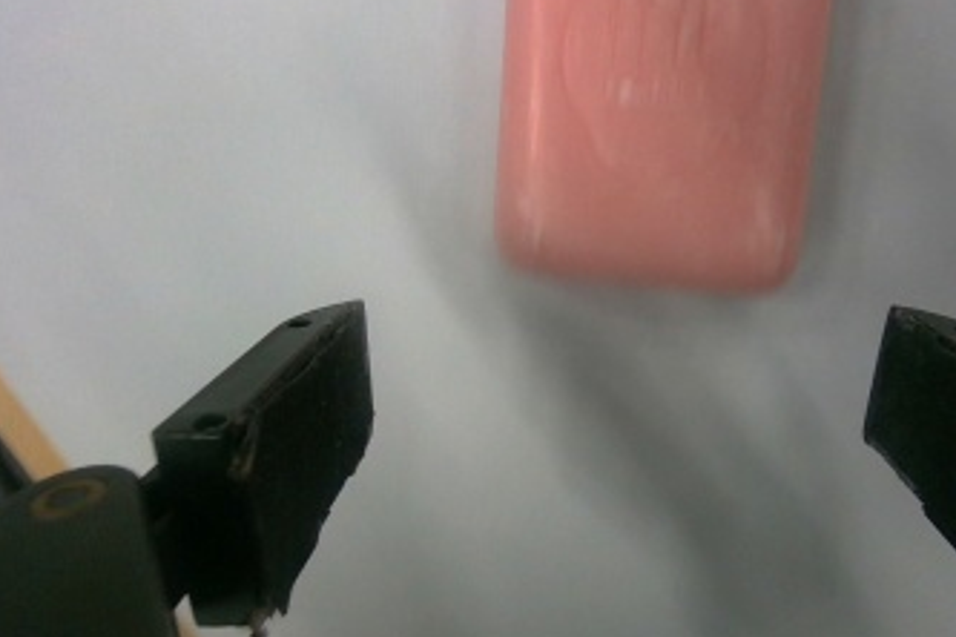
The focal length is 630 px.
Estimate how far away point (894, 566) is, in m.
0.140
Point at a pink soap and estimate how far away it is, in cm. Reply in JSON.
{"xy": [664, 55], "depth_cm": 9.7}
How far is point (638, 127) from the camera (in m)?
0.100
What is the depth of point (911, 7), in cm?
12.1
